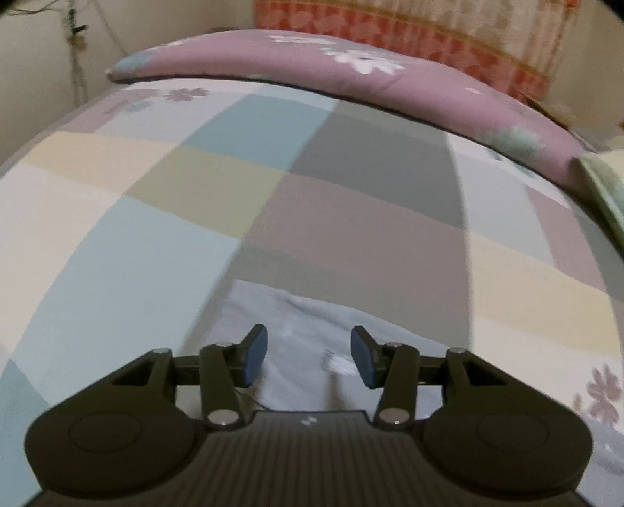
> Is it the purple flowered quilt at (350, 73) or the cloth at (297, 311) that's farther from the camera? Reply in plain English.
Of the purple flowered quilt at (350, 73) and the cloth at (297, 311), the more remote from the camera is the purple flowered quilt.
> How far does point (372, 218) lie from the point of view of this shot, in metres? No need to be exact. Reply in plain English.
The camera is separated from point (372, 218) by 0.31 m.
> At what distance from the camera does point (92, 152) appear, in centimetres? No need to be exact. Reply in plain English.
The distance between the lens and point (92, 152) is 35 cm.
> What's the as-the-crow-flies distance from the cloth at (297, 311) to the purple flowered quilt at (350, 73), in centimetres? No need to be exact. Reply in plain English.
The cloth at (297, 311) and the purple flowered quilt at (350, 73) are 53 cm apart.
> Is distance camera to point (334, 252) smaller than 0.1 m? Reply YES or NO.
NO.
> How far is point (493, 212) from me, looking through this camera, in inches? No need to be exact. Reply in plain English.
The depth of point (493, 212) is 14 in.
